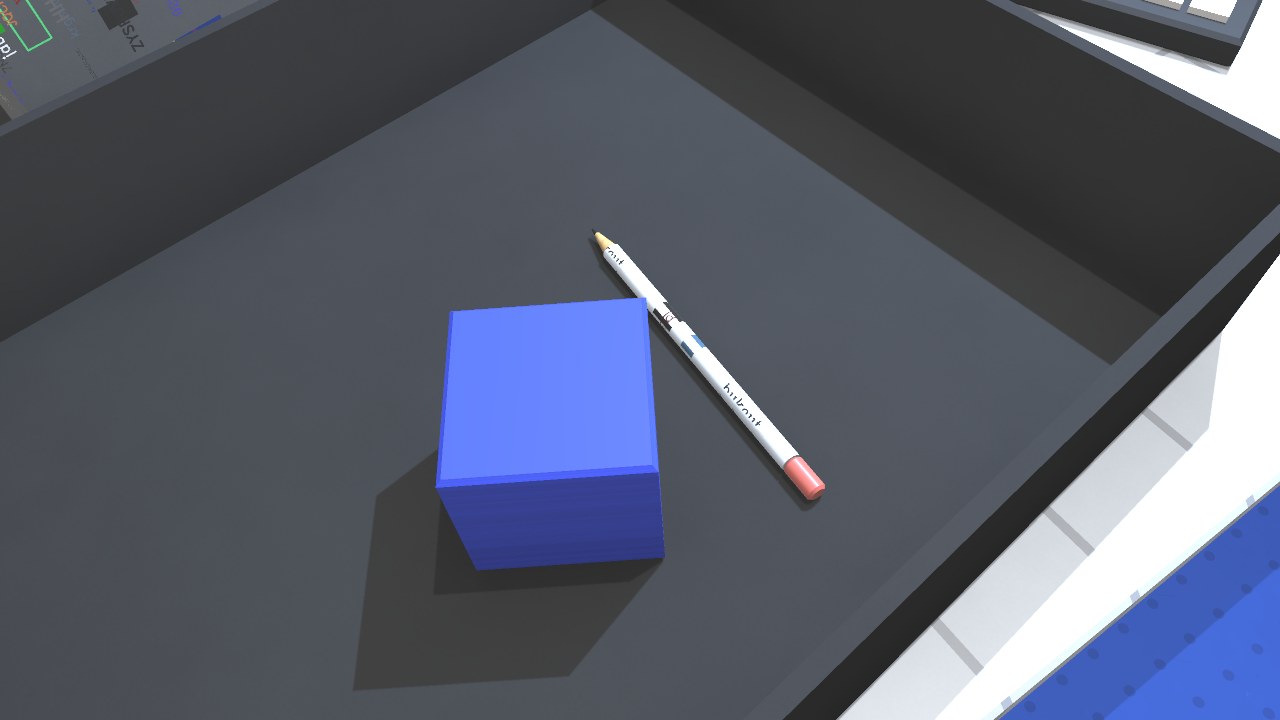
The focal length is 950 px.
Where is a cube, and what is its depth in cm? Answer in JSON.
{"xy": [551, 435], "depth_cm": 25.1}
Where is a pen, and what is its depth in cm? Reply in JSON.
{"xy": [714, 372], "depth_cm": 32.0}
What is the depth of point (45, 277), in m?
0.349
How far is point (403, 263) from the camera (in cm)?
36.4
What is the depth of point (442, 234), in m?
0.372
